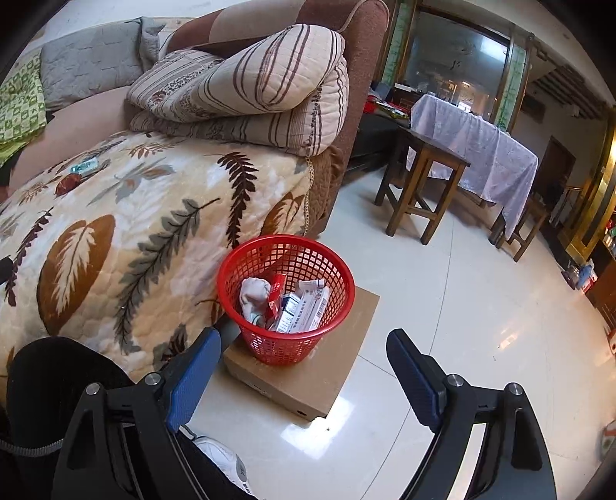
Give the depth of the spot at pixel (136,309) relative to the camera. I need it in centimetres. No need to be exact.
26 cm
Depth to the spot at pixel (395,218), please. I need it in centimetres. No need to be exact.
102 cm
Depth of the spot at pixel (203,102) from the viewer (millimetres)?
359 mm
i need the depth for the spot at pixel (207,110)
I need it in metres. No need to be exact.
0.40 m
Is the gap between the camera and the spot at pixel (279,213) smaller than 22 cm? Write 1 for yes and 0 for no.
0
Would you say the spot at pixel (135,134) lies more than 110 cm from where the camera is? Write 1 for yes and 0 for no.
0
